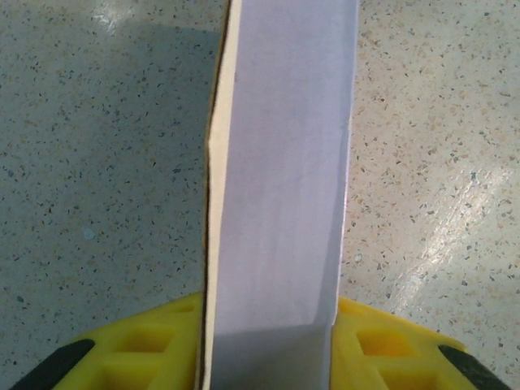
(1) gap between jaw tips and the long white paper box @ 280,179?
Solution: 4.4 centimeters
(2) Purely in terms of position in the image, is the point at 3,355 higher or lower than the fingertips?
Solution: lower
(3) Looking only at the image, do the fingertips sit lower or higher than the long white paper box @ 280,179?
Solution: lower
